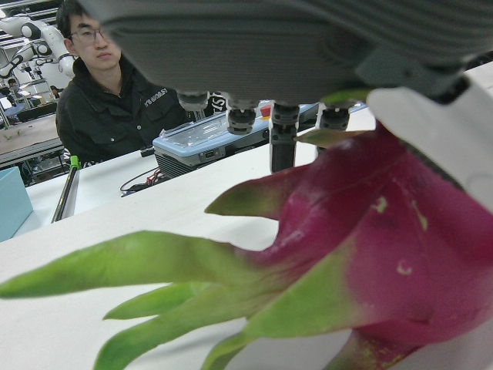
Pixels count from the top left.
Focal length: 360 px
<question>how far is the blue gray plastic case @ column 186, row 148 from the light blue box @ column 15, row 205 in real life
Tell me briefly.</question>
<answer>About 16.3 in apart.</answer>
